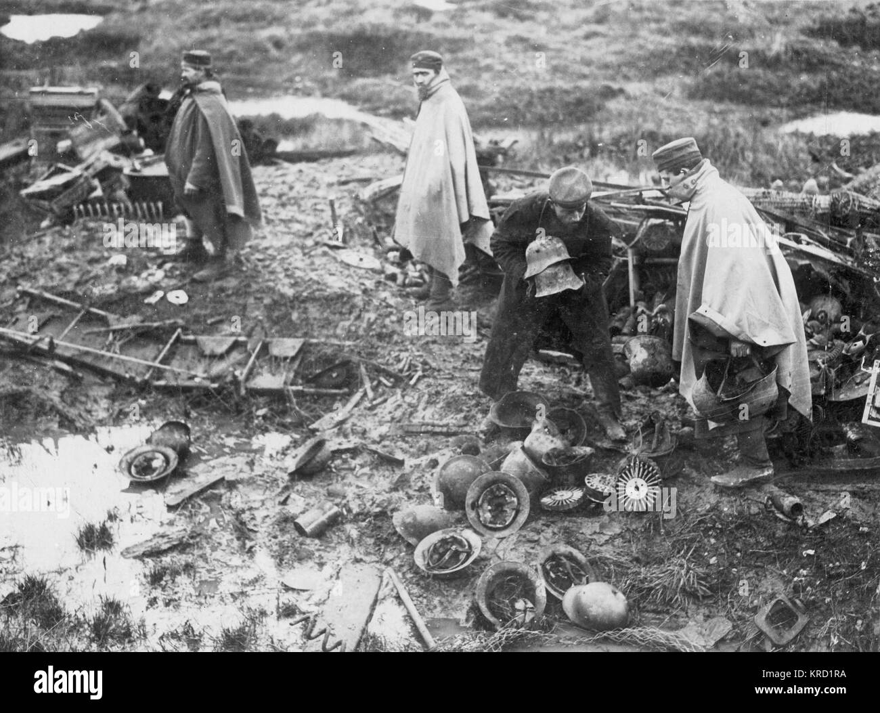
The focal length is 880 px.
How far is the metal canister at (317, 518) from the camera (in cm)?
560.2
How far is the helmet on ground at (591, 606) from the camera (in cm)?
516.4
